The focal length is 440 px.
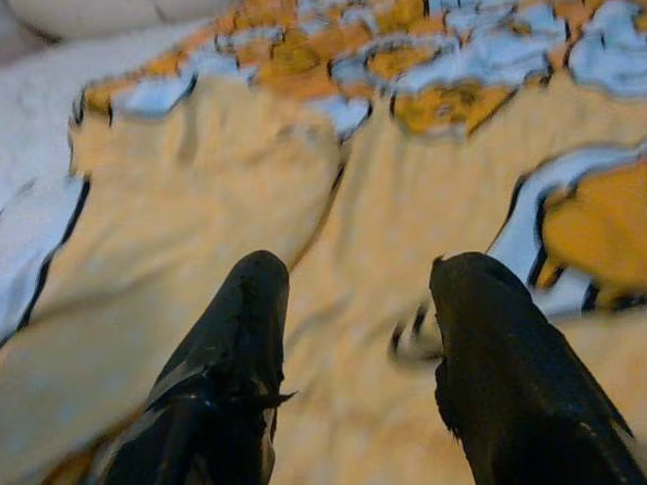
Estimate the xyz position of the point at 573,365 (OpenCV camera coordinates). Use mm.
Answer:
(37, 18, 65)

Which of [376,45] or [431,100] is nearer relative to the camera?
[431,100]

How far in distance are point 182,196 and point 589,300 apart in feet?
0.968

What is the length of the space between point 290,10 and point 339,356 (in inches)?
38.93

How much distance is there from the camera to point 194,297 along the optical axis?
0.950 ft

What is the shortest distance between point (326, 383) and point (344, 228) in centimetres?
11.9

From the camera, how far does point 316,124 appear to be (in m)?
0.400

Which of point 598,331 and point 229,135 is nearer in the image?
point 598,331

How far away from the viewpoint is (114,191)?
1.232 feet

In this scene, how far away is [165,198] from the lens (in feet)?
1.188

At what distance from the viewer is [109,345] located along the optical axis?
0.270 meters

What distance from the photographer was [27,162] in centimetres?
65.8

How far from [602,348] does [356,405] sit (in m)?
0.124

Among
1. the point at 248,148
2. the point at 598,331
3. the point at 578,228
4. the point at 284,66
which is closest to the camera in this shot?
the point at 598,331

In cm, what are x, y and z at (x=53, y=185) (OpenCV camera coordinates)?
(-23.2, -4.9, 38.2)

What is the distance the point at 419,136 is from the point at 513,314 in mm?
348

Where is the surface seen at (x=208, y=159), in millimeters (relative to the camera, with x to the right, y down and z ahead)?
(-107, -77, 412)

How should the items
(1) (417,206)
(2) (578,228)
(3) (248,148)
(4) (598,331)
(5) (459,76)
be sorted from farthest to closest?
(5) (459,76), (3) (248,148), (1) (417,206), (2) (578,228), (4) (598,331)

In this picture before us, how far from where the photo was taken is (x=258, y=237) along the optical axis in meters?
0.319

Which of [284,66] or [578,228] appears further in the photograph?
[284,66]

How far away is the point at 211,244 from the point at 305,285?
77 mm

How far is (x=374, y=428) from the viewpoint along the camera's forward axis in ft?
0.720

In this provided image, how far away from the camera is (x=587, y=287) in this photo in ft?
0.776
